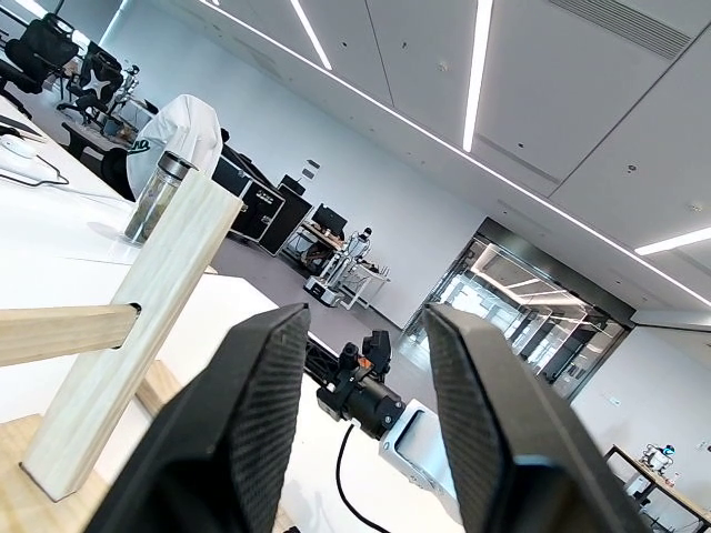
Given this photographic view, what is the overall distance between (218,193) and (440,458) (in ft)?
0.861

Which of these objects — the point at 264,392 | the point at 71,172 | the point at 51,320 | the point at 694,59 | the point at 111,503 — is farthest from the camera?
the point at 694,59

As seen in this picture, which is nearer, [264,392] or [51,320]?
[264,392]

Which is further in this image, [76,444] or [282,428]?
[76,444]

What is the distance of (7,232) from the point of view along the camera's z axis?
0.438m

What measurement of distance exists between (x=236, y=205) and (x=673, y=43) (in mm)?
2537

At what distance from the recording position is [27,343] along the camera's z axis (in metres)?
0.151

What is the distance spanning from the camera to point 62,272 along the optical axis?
0.439 m

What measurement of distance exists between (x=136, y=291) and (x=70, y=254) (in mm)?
396

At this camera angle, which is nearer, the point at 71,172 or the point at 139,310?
the point at 139,310

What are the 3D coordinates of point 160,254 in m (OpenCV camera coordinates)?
(-0.129, -0.023, 0.215)

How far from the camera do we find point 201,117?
1.762 meters

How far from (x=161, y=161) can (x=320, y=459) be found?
0.593m

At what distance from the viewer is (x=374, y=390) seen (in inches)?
12.72

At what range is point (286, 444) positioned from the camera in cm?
8.0

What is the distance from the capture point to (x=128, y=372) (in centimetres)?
20.6

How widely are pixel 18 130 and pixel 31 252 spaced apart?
2.016 feet

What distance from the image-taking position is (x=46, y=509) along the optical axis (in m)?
0.190

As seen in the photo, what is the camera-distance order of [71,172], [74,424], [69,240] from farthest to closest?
[71,172], [69,240], [74,424]

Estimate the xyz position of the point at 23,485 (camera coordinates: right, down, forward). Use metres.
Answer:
(-0.199, 0.114, 0.192)

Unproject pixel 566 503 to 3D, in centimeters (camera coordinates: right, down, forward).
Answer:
(2.9, 3.0, 4.8)

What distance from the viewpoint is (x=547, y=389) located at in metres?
0.061

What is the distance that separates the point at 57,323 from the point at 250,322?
0.479ft
